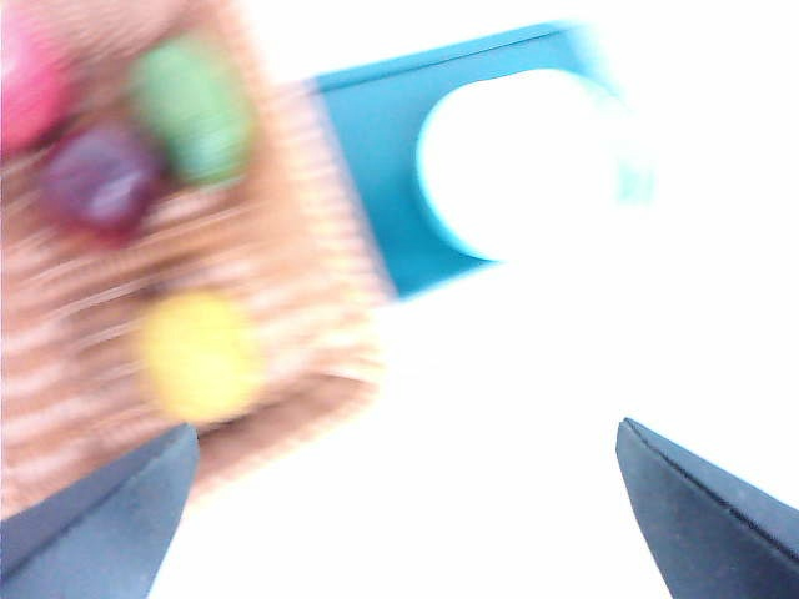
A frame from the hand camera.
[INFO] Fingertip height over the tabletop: 230 millimetres
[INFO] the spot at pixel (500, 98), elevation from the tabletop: 35 millimetres
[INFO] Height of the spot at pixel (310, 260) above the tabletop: 34 millimetres
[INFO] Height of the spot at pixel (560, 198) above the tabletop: 26 millimetres
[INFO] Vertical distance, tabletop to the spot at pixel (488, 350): 0 millimetres
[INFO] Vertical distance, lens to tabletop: 351 millimetres
